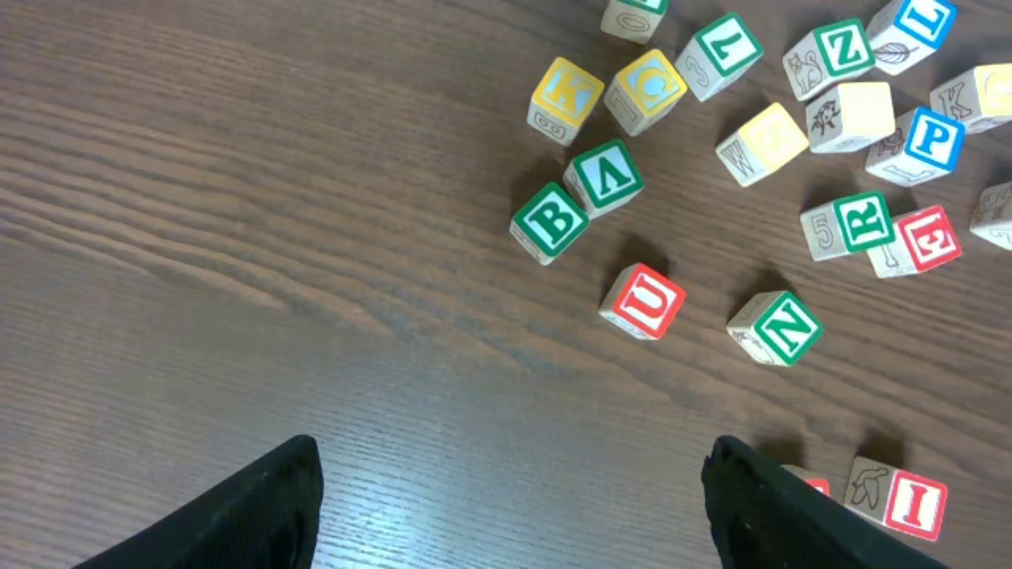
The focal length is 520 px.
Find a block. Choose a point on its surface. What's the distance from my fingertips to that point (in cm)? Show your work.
Where the fingertips would meet: at (504, 466), depth ≈ 9.5 cm
Block: at (566, 94), depth ≈ 27.3 cm
Forward = object depth − fingertip depth = 27.3 − 9.5 = 17.8 cm
Right of the fingertips ≈ 3.1 cm
Down from the fingertips ≈ -13.5 cm
Total distance = √(forward² + right² + down²) = √(17.8² + 3.1² + (-13.5)²) = 22.6 cm
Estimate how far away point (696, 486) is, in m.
0.287
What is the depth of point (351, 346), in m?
0.284
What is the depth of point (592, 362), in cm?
29.1
